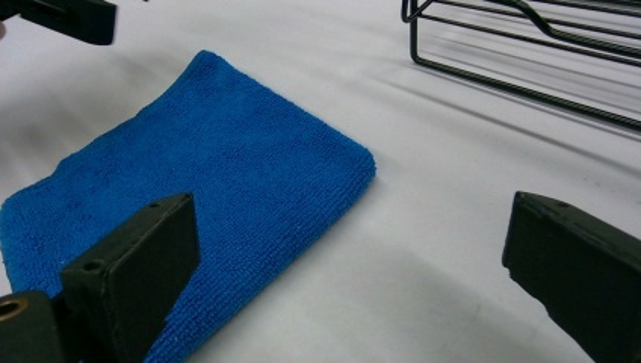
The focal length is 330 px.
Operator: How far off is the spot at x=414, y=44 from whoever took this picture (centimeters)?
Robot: The camera is 20.7 cm from the spot at x=414, y=44.
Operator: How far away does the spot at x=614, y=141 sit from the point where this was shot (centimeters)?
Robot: Its depth is about 15.5 cm.
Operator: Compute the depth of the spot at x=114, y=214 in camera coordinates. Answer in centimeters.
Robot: Approximately 17.9 cm.
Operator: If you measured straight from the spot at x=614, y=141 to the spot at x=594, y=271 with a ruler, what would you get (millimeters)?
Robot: Close to 129 mm.
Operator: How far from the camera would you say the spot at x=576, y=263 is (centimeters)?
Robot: About 6.9 cm from the camera.
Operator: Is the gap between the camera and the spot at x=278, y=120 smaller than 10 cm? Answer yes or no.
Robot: no
